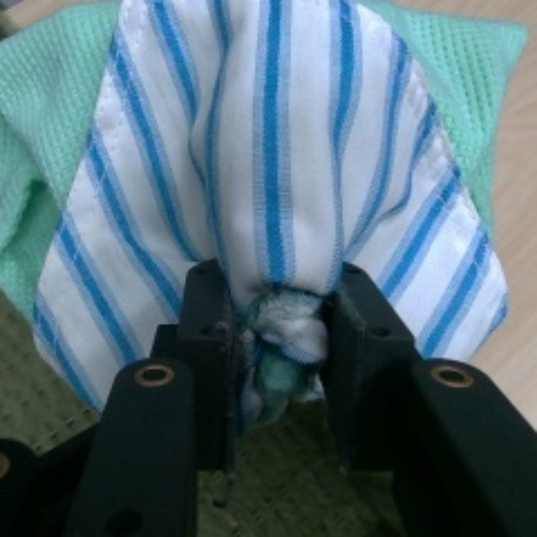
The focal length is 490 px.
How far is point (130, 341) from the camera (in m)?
0.11
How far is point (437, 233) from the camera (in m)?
0.11
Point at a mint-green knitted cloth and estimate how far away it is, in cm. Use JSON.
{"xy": [36, 72], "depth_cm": 12.1}
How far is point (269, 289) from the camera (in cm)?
9.0
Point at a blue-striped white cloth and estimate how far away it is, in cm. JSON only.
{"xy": [267, 162], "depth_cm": 8.6}
